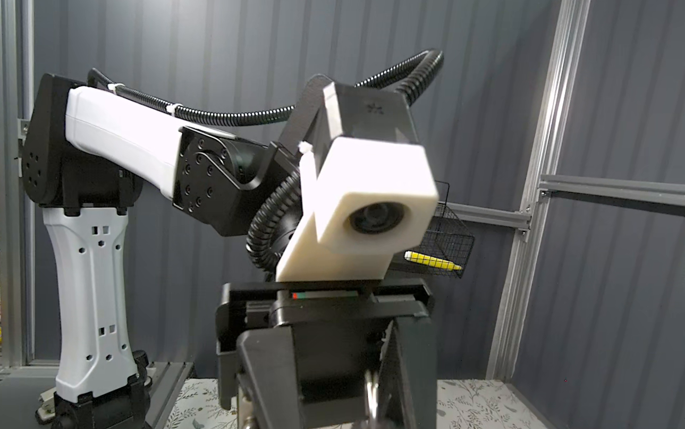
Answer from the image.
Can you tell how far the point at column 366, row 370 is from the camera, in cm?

17.2

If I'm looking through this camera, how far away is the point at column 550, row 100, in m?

0.799

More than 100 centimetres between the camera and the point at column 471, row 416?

no

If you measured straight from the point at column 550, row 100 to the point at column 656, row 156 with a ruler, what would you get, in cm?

28.2

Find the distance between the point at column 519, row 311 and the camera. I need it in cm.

83.4

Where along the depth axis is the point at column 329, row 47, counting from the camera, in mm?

746

